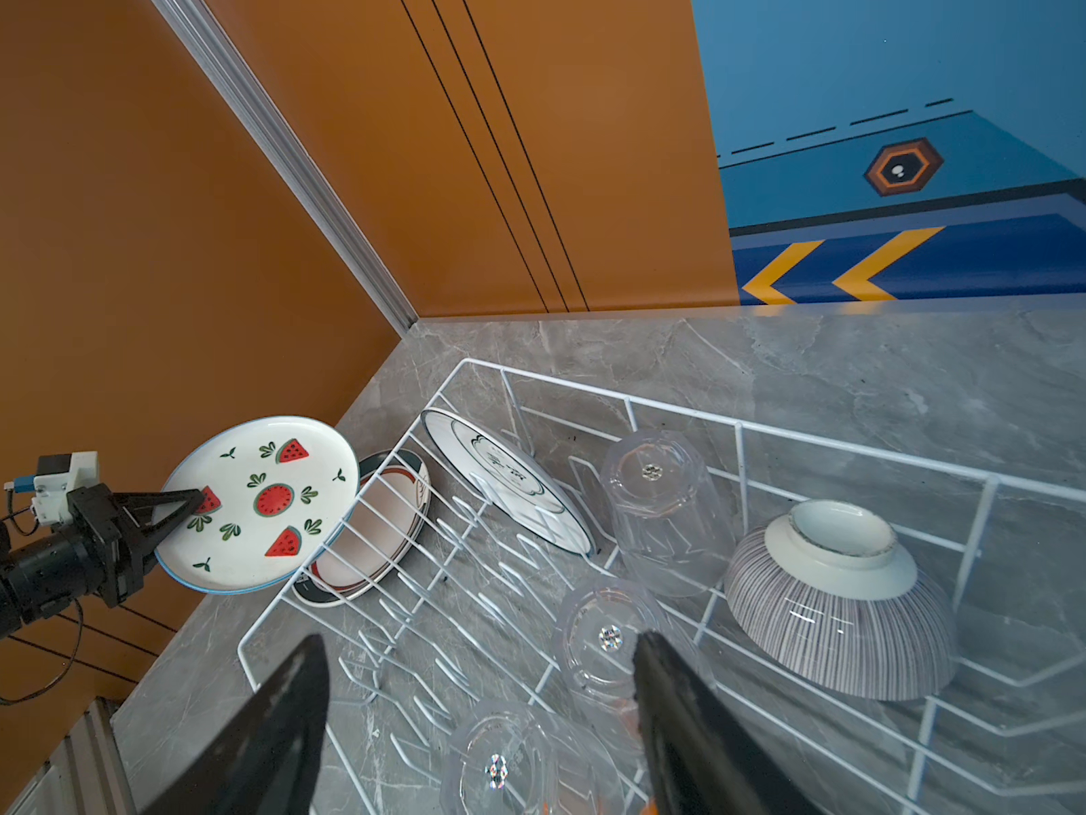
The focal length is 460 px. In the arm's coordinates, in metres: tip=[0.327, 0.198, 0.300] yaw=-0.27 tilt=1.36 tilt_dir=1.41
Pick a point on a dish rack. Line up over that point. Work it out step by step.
Dish rack: at (1023, 754)
Spot straight below the gripper: below the image
Gap right in the image ≈ 0.161 m
Gap up in the image ≈ 0.024 m
Image right, in the arm's axes = (cos(yaw), sin(yaw)) = (cos(-0.27), sin(-0.27)) = (0.964, -0.267)
Image up, in the arm's axes = (-sin(yaw), cos(yaw)) = (0.267, 0.964)
Move = gap right × image right + gap up × image up = 0.161 × (0.964, -0.267) + 0.024 × (0.267, 0.964) = (0.162, -0.020) m
New position = tip + move = (0.327, 0.198) + (0.162, -0.020) = (0.489, 0.178) m
Distance to move = √(0.162² + (-0.020)²) = 0.163 m
Already lined up (within 0.02 m)? 0.163 ≥ 0.02, so no
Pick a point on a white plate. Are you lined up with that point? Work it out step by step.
White plate: at (489, 462)
Spot straight below the gripper: below the image
Gap right in the image ≈ -0.086 m
Gap up in the image ≈ 0.240 m
Image right, in the arm's axes = (cos(yaw), sin(yaw)) = (cos(-0.27), sin(-0.27)) = (0.964, -0.267)
Image up, in the arm's axes = (-sin(yaw), cos(yaw)) = (0.267, 0.964)
Move = gap right × image right + gap up × image up = -0.086 × (0.964, -0.267) + 0.240 × (0.267, 0.964) = (-0.019, 0.254) m
New position = tip + move = (0.327, 0.198) + (-0.019, 0.254) = (0.308, 0.452) m
Distance to move = √((-0.019)² + 0.254²) = 0.255 m
Lined up (within 0.02 m)? 0.255 ≥ 0.02, so no
